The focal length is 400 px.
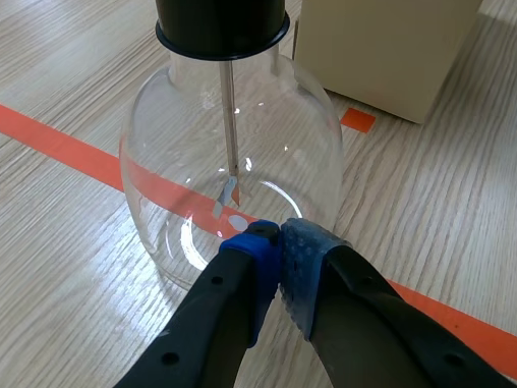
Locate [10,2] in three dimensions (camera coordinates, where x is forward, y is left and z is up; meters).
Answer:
(0.370, 0.227, 0.176)

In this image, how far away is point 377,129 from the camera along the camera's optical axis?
10.49 inches

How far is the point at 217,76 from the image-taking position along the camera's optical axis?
4.70 inches

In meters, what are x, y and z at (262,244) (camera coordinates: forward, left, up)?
(0.117, -0.001, -0.015)

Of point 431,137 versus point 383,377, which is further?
point 431,137

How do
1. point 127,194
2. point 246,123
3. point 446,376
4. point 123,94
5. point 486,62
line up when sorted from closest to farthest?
point 446,376 → point 246,123 → point 127,194 → point 123,94 → point 486,62

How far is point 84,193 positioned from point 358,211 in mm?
157

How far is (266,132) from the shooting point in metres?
0.136

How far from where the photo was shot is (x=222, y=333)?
0.278ft

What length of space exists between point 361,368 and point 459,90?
262mm

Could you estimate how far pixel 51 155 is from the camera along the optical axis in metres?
0.247

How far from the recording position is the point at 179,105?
130 mm

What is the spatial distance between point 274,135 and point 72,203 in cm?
14.1

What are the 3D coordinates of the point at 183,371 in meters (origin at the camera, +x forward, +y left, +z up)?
(0.068, 0.013, -0.032)

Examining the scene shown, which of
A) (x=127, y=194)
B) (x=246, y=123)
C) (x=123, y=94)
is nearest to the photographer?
(x=246, y=123)

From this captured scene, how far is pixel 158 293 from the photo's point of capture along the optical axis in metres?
0.189

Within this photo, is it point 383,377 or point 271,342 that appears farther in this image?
point 271,342

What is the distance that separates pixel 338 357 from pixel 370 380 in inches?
0.65

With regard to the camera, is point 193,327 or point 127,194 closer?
point 193,327

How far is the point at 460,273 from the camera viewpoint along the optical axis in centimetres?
20.0

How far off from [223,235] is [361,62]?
0.551ft

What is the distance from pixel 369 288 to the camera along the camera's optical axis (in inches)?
3.82

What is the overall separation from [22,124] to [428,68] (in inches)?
10.20
